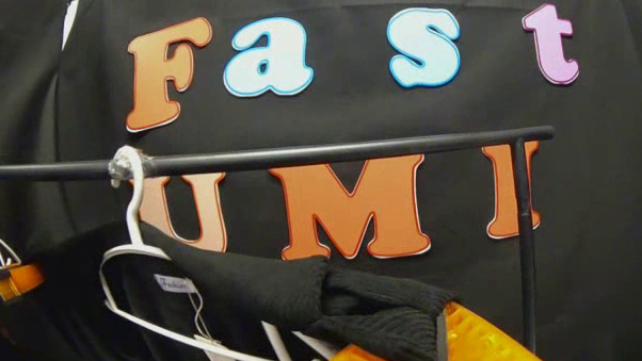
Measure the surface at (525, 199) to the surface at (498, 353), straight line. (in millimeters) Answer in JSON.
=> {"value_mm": 331}
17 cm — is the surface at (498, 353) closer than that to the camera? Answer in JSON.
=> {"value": true}
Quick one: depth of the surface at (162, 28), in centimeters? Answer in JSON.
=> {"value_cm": 89.9}
